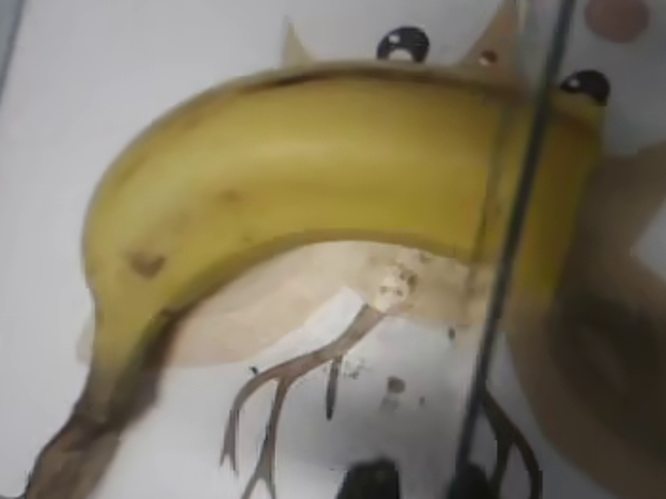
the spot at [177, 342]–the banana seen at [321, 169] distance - 6cm
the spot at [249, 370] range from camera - 20cm
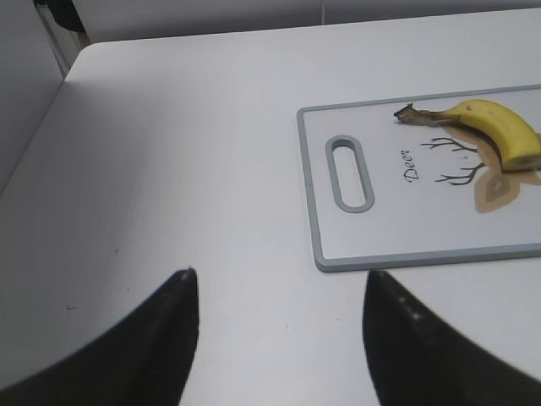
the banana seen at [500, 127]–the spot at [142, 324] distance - 45cm
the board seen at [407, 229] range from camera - 39cm
